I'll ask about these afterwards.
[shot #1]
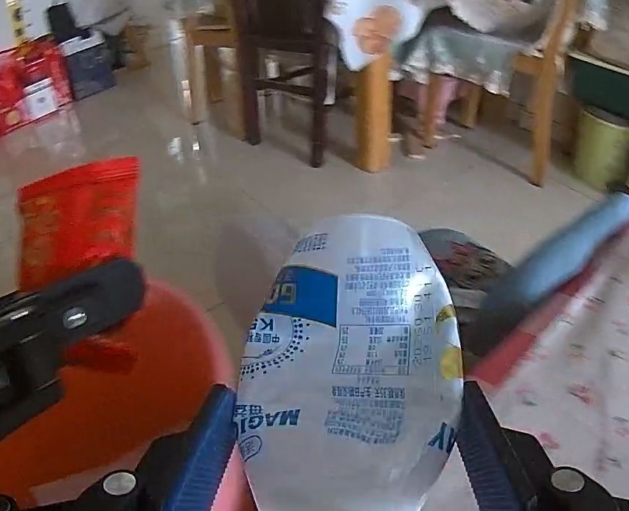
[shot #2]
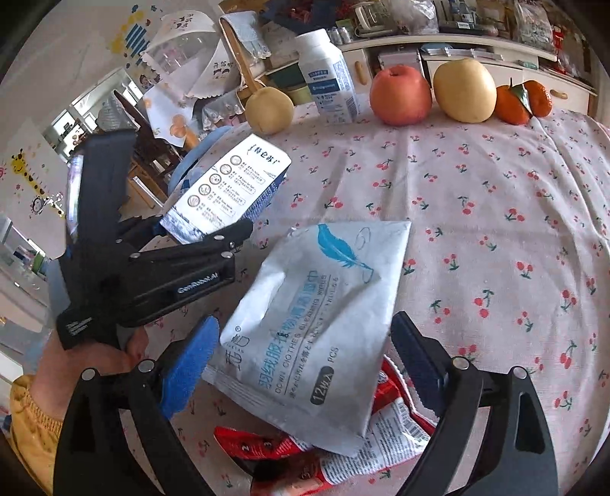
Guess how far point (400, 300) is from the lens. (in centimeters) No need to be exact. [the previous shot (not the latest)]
Maybe 12 cm.
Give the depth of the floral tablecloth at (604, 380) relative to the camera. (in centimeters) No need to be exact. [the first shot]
I'd estimate 24 cm.
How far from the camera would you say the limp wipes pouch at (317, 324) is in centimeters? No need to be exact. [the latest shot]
Depth: 11 cm.
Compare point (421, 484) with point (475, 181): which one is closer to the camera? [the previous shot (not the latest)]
Point (421, 484) is the nearer one.
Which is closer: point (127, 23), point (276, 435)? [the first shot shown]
It's point (276, 435).
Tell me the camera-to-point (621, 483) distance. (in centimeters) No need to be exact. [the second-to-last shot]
Close to 18 cm.
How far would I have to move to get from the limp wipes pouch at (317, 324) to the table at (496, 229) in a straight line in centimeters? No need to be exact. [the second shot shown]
They're about 14 cm apart.
